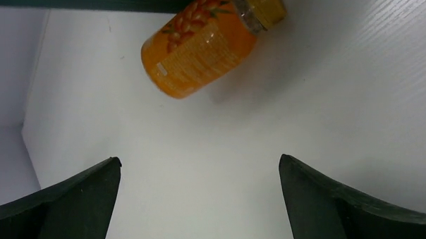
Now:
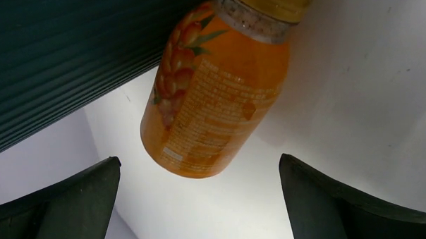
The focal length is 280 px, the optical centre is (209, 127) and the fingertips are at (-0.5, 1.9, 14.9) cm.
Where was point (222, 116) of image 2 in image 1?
[206, 58]
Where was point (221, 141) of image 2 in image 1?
[196, 74]
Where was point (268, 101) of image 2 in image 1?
[233, 64]
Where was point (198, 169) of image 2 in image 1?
[171, 87]
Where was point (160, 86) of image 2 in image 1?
[177, 24]
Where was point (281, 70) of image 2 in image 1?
[247, 50]
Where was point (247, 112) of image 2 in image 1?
[220, 63]
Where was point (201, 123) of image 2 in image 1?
[192, 56]
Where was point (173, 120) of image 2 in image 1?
[176, 47]
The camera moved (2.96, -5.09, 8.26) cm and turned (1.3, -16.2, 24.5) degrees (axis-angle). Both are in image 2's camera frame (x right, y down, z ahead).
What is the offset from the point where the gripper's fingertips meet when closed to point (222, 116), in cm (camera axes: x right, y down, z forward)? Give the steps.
In image 1: (206, 58)
Lens distortion: small
Corrected for the turn = (206, 58) rotated by (-1.3, 16.2, -24.5) degrees = (256, 54)
Parallax in y = 54 - 116 = -62 px
Pixels from centre = 54 - 127 = -73 px
Depth = (focal length * move down - pixels from centre * move ahead) / parallax = (280 * (-5.09) - (-73) * 8.26) / (-62) = (-1425.2 - (-602.98)) / (-62) = -822.22 / (-62) = 13.3 cm
Right of the camera = (x - centre x) * depth / focal length = (222 - 209) * 13.3 / 280 = 0.6 cm
Down from the camera = (y - centre y) * depth / focal length = (116 - 127) * 13.3 / 280 = -0.5 cm
Offset = (right, down, depth) - fingertips = (0.6, -0.5, 13.3) - (-0.5, 1.9, 14.9) = (1.1, -2.4, -1.6) cm
Would closing now pinch that exact spot? no
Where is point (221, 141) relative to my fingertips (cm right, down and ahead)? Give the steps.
In image 1: (196, 74)
Lens distortion: small
Corrected for the turn = (196, 74) rotated by (-1.3, 16.2, -24.5) degrees = (254, 73)
Parallax in y = 73 - 141 = -68 px
Pixels from centre = 73 - 127 = -54 px
Depth = (focal length * move down - pixels from centre * move ahead) / parallax = (280 * (-5.09) - (-54) * 8.26) / (-68) = (-1425.2 - (-446.04)) / (-68) = -979.16 / (-68) = 14.4 cm
Right of the camera = (x - centre x) * depth / focal length = (221 - 209) * 14.4 / 280 = 0.6 cm
Down from the camera = (y - centre y) * depth / focal length = (141 - 127) * 14.4 / 280 = 0.7 cm
Offset = (right, down, depth) - fingertips = (0.6, 0.7, 14.4) - (-0.5, 1.9, 14.9) = (1.1, -1.2, -0.5) cm
Would closing now pinch that exact spot? maybe
